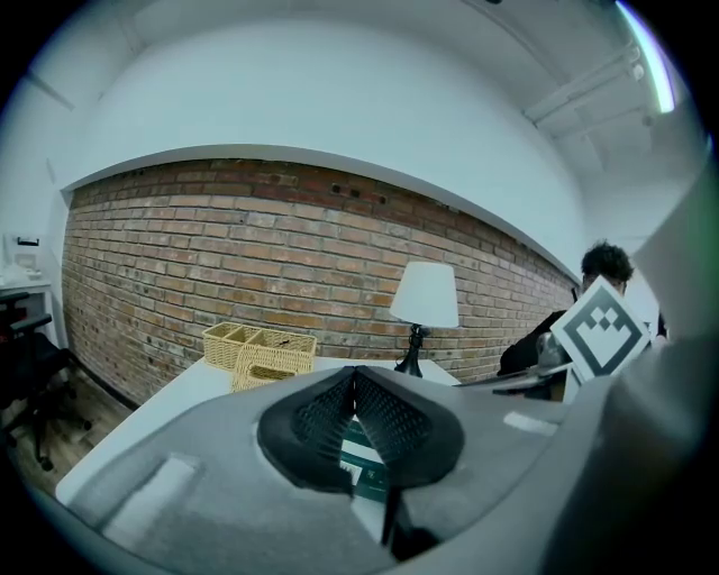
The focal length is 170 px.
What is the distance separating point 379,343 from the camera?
69.1 centimetres

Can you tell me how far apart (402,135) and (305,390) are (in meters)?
0.785

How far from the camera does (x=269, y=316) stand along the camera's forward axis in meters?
0.597

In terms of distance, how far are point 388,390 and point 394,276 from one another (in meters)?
0.633

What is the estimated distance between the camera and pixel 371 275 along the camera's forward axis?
66.7 centimetres

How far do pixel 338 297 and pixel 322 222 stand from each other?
0.291m

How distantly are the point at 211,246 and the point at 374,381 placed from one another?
29.78 inches

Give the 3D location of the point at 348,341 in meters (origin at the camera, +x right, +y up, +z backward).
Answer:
(-0.029, -0.230, -0.664)

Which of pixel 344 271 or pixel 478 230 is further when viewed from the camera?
pixel 478 230

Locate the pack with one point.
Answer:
(362, 458)

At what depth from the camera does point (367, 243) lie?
25.84 inches

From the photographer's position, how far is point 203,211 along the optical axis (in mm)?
518

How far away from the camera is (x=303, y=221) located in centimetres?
60.3

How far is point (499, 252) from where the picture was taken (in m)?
0.815

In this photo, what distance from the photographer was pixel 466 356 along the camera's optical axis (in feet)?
2.646

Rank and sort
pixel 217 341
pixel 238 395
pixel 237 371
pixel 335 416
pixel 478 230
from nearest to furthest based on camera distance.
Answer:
pixel 238 395 → pixel 335 416 → pixel 237 371 → pixel 217 341 → pixel 478 230

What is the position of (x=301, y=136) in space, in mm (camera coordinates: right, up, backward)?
(-181, 497, -443)

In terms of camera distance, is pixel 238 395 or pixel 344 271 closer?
pixel 238 395
